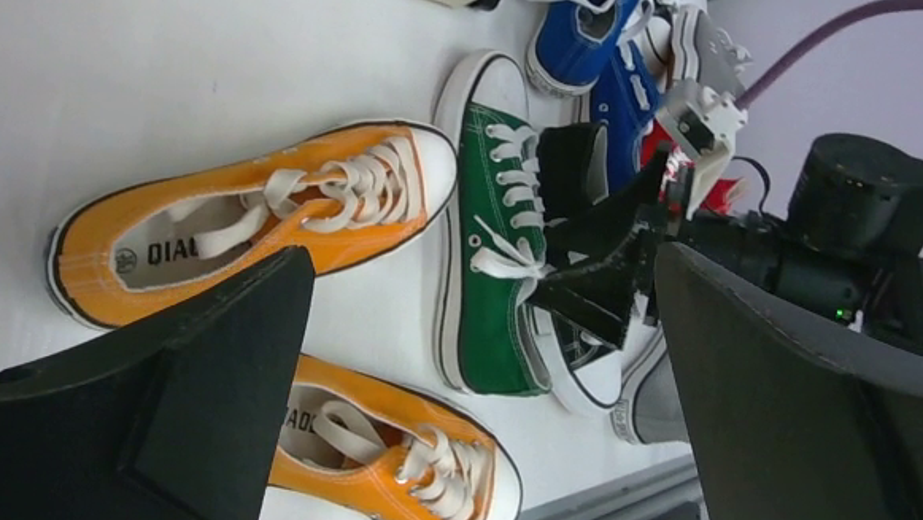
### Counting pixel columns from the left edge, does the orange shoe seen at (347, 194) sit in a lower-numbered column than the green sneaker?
Yes

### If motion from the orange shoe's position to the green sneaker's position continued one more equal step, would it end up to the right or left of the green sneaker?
Right

